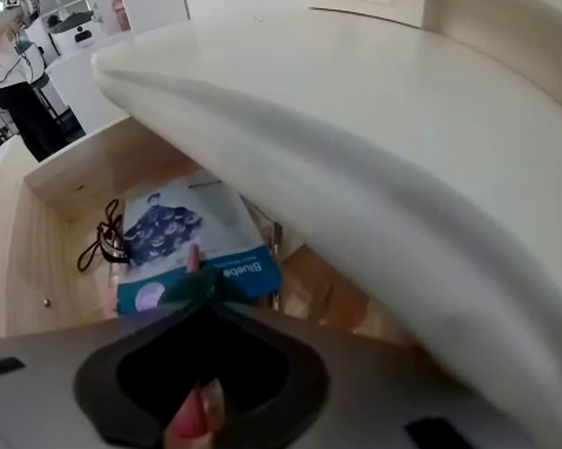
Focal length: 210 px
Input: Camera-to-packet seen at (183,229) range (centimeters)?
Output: 15.8
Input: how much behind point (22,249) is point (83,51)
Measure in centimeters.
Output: 28.0
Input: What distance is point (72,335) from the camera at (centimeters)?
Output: 4.4
